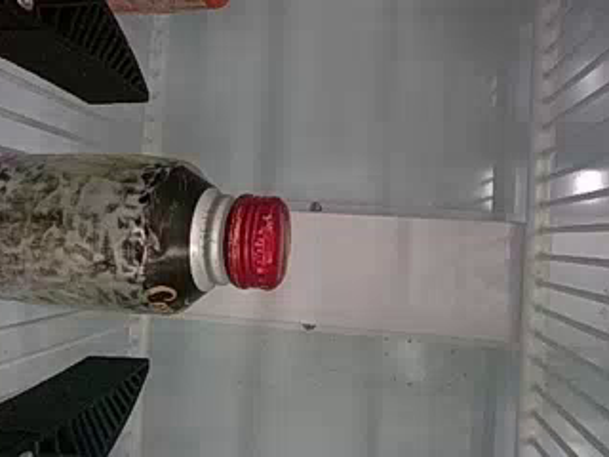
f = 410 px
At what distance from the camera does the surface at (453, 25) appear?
11.8in
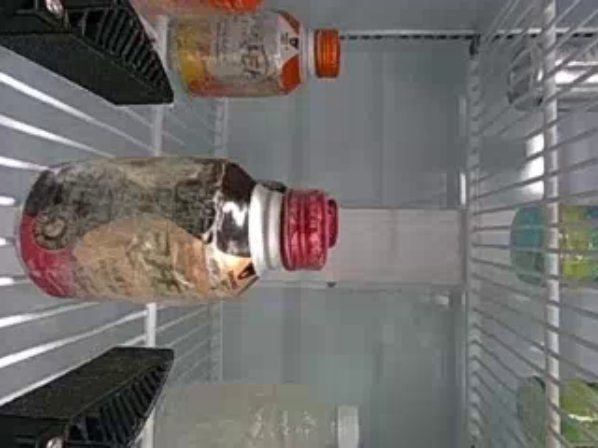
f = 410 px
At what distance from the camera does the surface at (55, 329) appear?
13.7in
